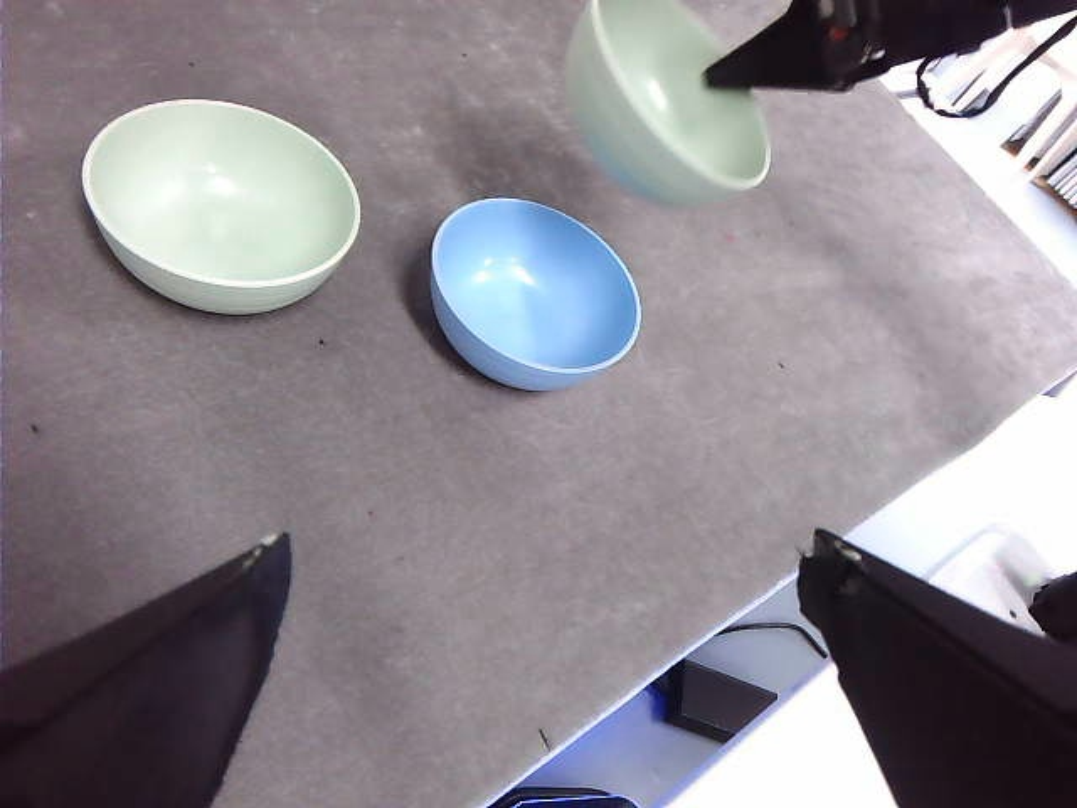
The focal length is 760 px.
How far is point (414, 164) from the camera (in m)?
0.574
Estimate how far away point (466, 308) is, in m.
0.502
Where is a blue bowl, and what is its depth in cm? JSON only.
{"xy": [535, 292], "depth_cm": 53.3}
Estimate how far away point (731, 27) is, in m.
0.929
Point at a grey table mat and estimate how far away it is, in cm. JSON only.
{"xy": [507, 507], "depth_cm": 44.0}
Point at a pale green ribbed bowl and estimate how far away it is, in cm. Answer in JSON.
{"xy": [665, 101], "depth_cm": 52.2}
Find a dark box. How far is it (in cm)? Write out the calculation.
Location: (716, 697)
Edges: (701, 734), (725, 673)
Apparent size = √((725 - 701)² + (734 - 673)²) = 66 px
Actual size ≈ 11.0 cm
Distance from the camera = focal length × actual size / apparent size = 760 × 11.0 / 66 = 126.7 cm
